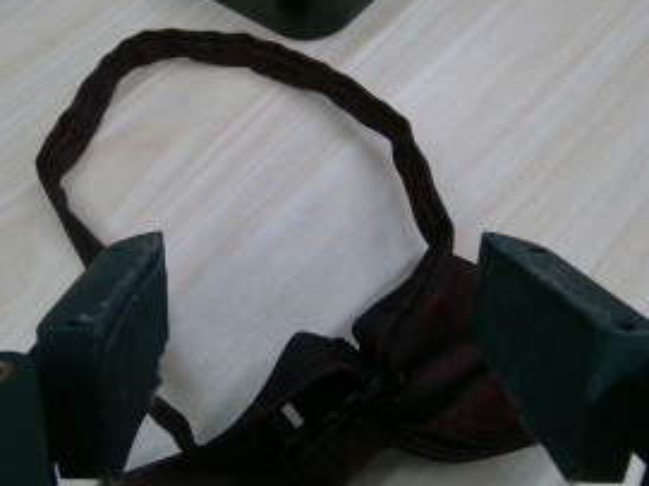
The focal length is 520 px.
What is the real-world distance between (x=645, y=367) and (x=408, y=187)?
101 millimetres

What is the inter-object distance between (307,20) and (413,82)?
0.045 meters

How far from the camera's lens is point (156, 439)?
13.7cm

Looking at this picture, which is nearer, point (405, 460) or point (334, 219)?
point (405, 460)

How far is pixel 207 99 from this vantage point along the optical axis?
189 millimetres

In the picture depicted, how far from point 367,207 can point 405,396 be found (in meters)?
0.064

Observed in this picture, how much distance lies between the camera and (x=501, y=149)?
0.563ft

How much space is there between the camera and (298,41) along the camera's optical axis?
0.199 meters

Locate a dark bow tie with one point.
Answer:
(343,427)

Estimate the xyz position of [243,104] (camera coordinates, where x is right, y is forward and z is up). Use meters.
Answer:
(-0.030, 0.187, 0.050)

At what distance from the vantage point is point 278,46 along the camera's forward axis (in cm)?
19.0

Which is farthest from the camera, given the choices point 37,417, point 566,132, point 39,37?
point 39,37

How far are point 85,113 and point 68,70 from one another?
0.111 ft

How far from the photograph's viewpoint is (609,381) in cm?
7.1

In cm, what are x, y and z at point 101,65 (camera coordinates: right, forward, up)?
(-8.4, 18.7, 6.7)

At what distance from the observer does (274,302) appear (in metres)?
0.153

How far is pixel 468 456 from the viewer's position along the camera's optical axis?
0.384ft

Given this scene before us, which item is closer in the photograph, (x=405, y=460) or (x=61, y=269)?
(x=405, y=460)
